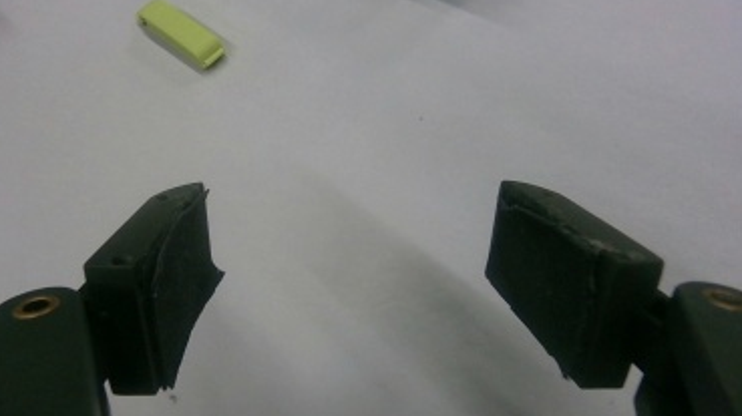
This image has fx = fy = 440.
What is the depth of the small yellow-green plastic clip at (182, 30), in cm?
20.7
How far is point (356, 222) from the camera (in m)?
0.15
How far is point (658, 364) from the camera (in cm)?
6.7
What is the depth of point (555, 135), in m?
0.14
